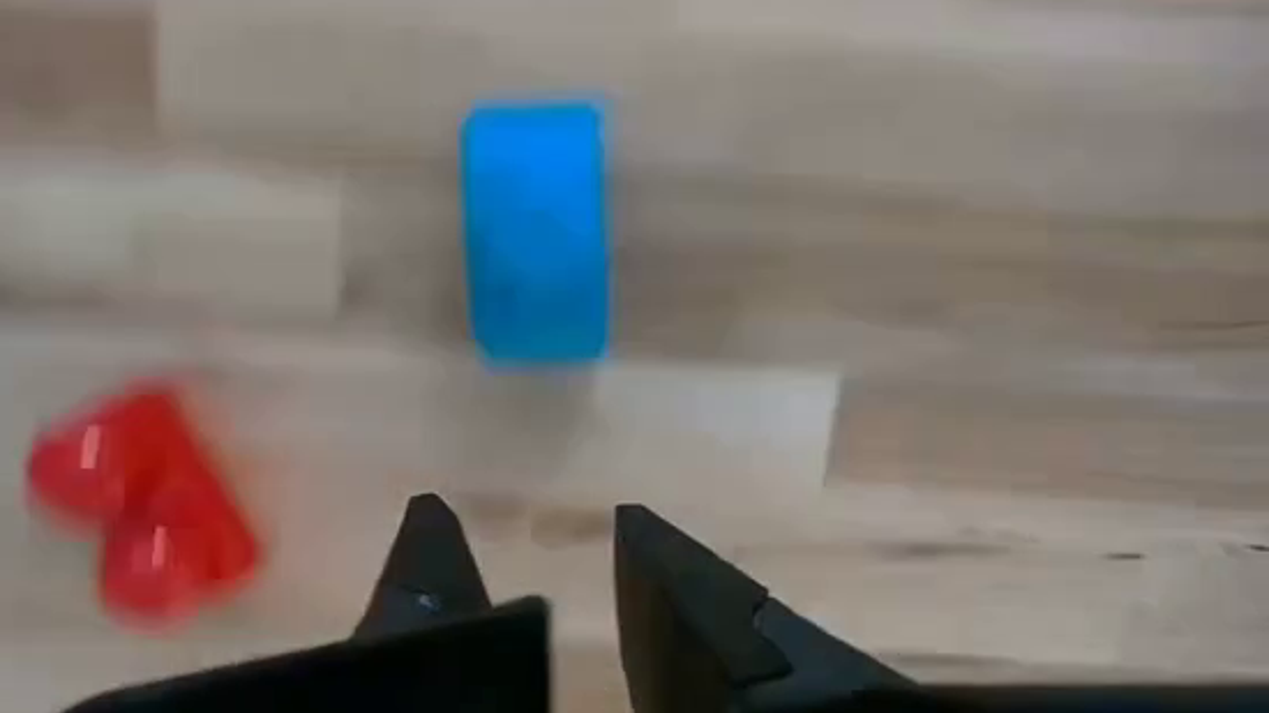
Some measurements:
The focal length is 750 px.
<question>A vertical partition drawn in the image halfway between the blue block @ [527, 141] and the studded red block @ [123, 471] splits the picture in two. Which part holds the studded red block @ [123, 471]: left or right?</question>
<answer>Left</answer>
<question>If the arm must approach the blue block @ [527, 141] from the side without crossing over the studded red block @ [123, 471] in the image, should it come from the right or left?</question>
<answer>Right</answer>
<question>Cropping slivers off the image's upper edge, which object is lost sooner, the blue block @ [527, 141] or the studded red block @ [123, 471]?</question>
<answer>The blue block</answer>
